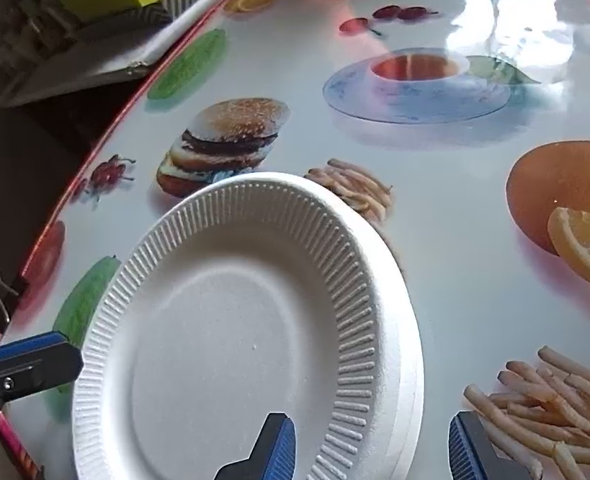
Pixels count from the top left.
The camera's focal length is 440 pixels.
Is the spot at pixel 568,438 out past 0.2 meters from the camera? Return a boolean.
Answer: False
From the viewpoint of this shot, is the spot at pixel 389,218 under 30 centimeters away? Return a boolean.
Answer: True
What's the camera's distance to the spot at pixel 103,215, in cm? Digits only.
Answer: 30.8
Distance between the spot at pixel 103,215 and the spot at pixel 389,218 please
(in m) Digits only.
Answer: 0.218
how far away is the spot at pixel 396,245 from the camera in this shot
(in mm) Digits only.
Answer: 182
